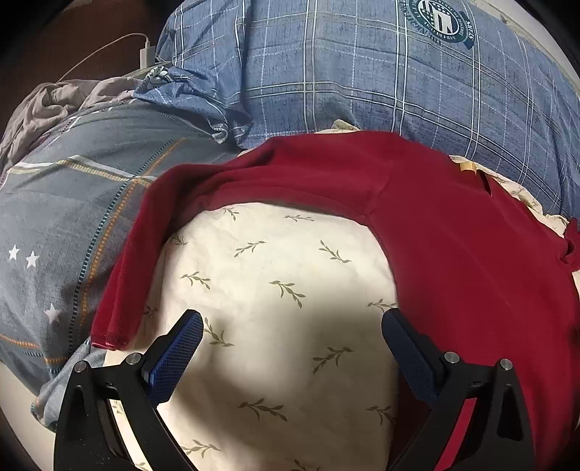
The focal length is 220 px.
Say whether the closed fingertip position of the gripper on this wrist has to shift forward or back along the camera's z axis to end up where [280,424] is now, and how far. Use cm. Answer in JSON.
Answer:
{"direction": "back", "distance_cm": 3.8}

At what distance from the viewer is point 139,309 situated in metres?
0.124

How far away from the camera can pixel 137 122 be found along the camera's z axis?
0.204 metres

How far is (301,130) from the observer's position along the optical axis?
12.62 inches

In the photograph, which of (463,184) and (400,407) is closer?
(400,407)

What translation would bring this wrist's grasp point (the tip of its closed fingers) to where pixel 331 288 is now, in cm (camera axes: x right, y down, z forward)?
(2.6, -0.7, 1.7)

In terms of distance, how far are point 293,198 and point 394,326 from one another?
0.137 metres

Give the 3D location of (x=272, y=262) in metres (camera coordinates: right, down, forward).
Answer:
(-0.014, 0.011, 0.161)

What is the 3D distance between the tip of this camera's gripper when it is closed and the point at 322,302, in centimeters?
2.2

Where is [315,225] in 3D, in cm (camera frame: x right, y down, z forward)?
(1.9, -1.8, 18.4)

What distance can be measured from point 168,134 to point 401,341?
0.321 m

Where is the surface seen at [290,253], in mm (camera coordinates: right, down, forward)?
(-2, 4, 166)

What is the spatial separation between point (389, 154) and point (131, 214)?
0.293 metres

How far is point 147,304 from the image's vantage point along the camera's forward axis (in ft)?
0.466

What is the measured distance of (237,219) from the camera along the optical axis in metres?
0.194

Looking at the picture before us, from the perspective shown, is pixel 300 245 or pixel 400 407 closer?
pixel 400 407

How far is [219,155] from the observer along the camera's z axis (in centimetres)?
29.8

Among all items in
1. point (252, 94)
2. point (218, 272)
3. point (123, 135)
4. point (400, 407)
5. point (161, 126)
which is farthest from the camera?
point (252, 94)

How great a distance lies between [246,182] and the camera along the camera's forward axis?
0.204 m

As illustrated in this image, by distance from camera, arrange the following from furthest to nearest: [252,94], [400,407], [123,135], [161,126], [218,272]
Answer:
[252,94] → [161,126] → [123,135] → [218,272] → [400,407]

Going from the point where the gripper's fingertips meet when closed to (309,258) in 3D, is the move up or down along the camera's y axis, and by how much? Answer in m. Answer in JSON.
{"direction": "up", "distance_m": 0.026}

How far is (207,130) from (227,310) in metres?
0.275

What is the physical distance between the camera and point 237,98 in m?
0.277

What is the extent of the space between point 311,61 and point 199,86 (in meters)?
0.175

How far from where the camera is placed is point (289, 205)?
0.663 feet

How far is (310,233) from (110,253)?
0.596ft

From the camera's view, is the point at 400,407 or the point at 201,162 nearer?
the point at 400,407
